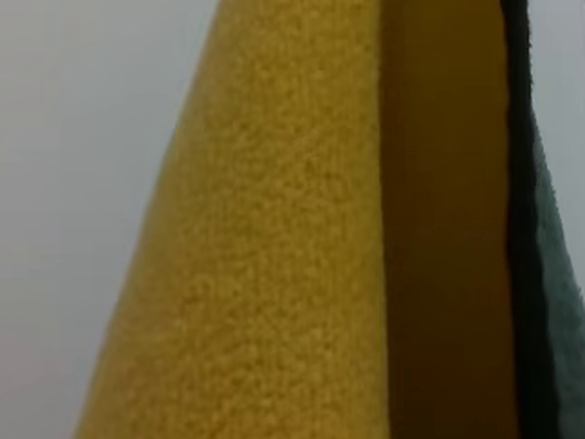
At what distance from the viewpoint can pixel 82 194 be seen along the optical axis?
1.644 feet

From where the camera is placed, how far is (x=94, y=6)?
1.732 feet

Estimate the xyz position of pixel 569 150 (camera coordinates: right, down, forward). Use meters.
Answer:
(0.215, -0.054, 0.842)

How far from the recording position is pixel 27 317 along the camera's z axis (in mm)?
468

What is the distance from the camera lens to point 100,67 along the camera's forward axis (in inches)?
20.62

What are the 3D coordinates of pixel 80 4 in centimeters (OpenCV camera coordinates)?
(-9.7, -10.0, 52.3)

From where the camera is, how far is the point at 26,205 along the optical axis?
480 mm

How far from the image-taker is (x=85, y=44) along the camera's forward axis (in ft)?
1.71

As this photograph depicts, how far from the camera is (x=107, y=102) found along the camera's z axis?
52.2 centimetres

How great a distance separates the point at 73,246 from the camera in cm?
49.2

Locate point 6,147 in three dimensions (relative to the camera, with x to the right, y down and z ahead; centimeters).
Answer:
(-12.0, -3.0, 47.9)

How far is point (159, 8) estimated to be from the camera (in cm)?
55.9
